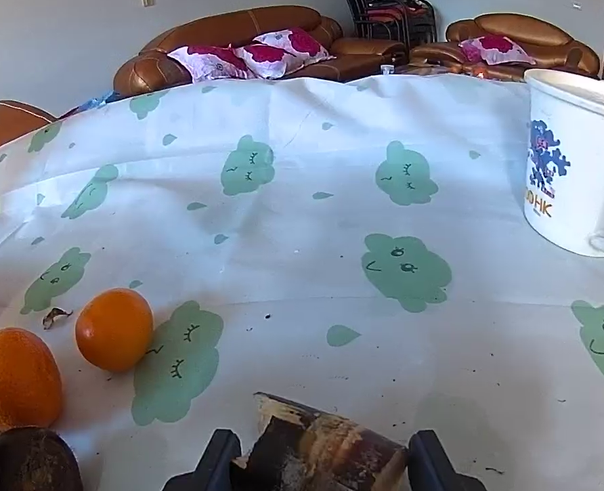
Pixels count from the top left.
> Which is the closer of the two, the surface at (540,45) or the white mug at (581,171)?
The white mug at (581,171)
> Could you tell me how far apart the white mug at (581,171) and the surface at (202,3) really are?
3232 millimetres
> Which object, the surface at (202,3) or the surface at (36,251), has more distance to the camera?
The surface at (202,3)
> How distant is the surface at (159,339) from the surface at (536,364)?
169 millimetres
> depth of the surface at (70,59)
2128 millimetres
> Figure out whether the surface at (222,143) or the surface at (159,339) is nearer the camera.
The surface at (159,339)
